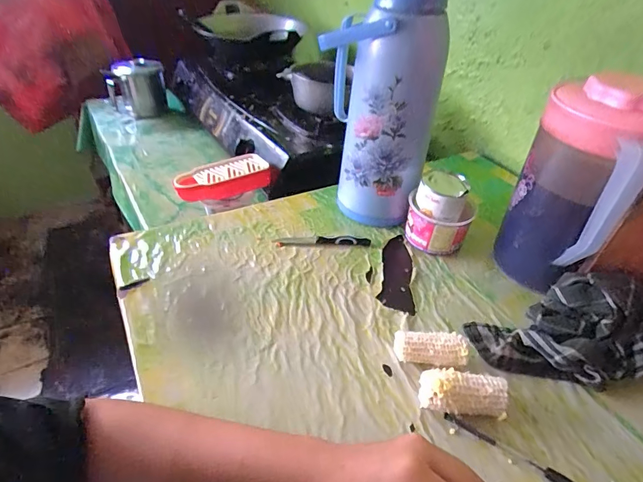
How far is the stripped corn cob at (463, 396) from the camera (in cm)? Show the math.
Edges: (419, 385), (508, 401)
Real size parallel to the image plane ≈ 9.5 cm
Size in pixels = √((508 - 419)² + (401 - 385)²) = 90 px
Focal length ≈ 400 px
Distance from the camera = focal length · real size / size in pixels = 400 · 9.5 / 90 = 42.2 cm
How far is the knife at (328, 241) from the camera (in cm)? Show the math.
Edges: (274, 241), (371, 241)
Real size parallel to the image plane ≈ 15.4 cm
Size in pixels = 371 - 274 = 97 px
Distance from the camera = focal length · real size / size in pixels = 400 · 15.4 / 97 = 63.5 cm
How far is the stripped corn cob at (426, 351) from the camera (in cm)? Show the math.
Edges: (393, 348), (469, 350)
Real size parallel to the image plane ≈ 8.8 cm
Size in pixels = √((469 - 393)² + (350 - 348)²) = 76 px
Distance from the camera = focal length · real size / size in pixels = 400 · 8.8 / 76 = 46.3 cm
